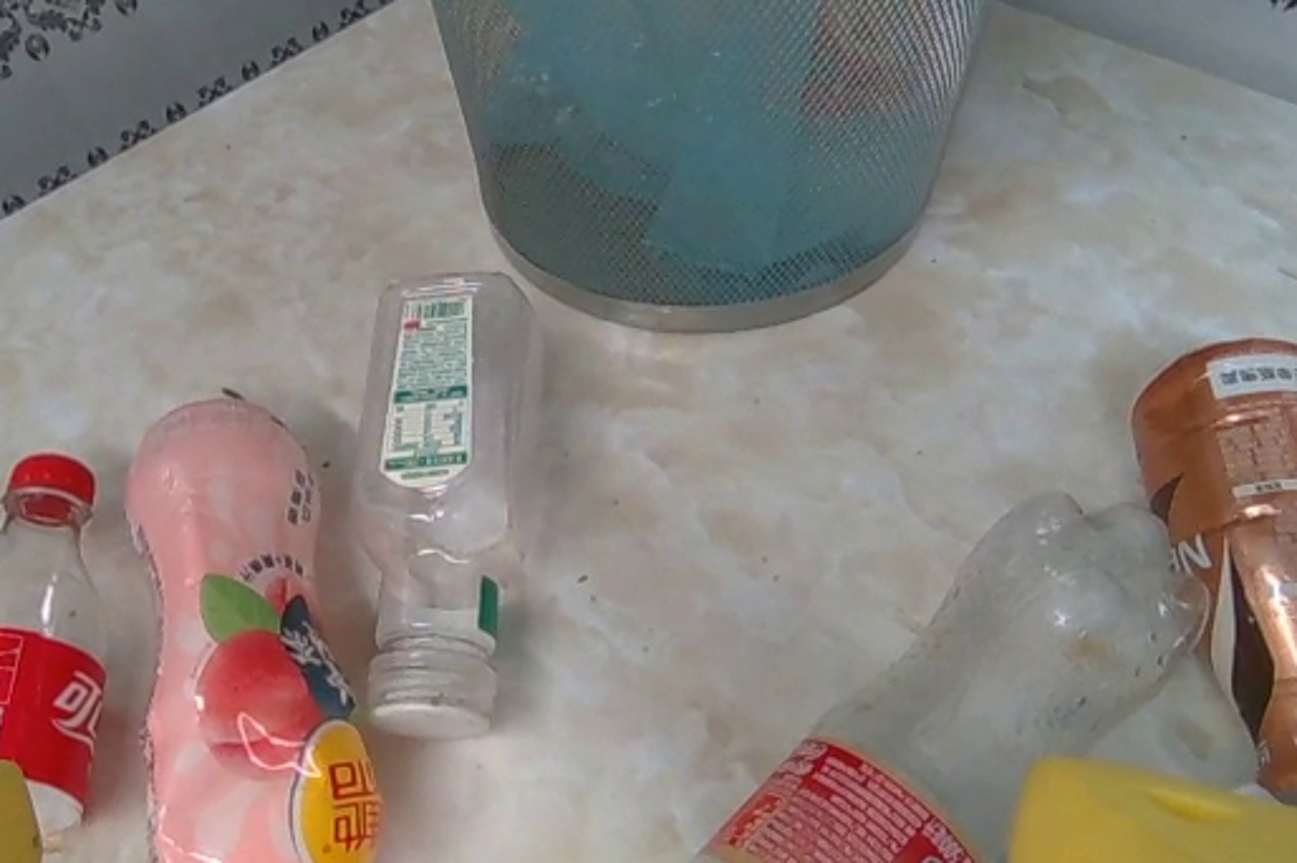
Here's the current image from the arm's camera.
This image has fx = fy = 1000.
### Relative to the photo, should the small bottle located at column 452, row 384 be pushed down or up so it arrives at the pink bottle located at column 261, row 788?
Down.

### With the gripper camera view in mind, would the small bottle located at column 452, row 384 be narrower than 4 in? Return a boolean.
True

